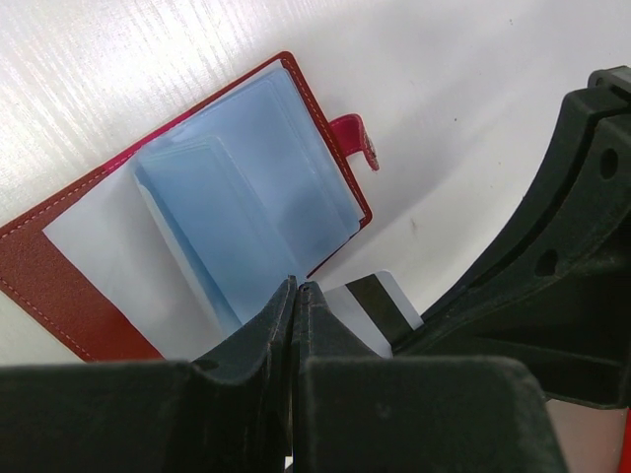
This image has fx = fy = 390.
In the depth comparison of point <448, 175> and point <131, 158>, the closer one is point <131, 158>.
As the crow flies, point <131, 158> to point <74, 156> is 0.021 m.
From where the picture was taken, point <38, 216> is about 0.149 m away.
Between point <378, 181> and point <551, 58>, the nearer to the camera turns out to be point <378, 181>.
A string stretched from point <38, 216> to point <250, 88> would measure 0.103 m.
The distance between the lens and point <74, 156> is 0.151 m.
